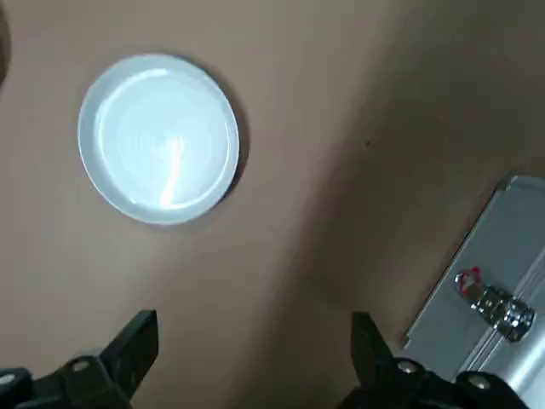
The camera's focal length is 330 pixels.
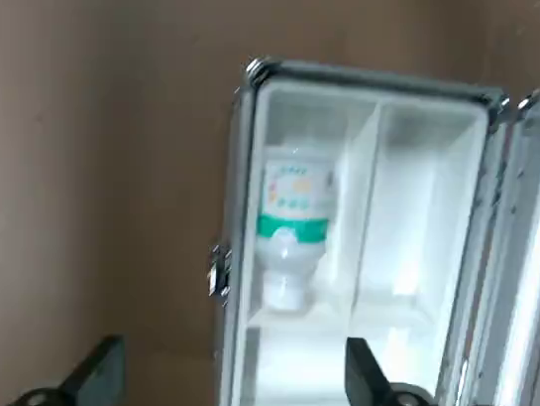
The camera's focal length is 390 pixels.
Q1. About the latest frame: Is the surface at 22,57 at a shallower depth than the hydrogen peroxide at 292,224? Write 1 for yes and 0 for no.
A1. 0

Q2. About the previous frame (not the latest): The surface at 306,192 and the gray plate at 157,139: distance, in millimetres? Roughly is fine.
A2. About 184 mm

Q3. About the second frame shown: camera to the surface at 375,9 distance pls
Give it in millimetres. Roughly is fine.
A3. About 332 mm

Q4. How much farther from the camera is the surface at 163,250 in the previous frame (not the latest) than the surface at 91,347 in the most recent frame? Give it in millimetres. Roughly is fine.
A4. 80 mm

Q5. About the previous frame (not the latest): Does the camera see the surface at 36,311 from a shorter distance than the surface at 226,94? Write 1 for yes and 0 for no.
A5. 0

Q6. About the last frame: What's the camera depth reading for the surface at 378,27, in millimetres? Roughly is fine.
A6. About 335 mm

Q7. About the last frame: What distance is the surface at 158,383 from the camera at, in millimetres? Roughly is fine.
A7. About 350 mm

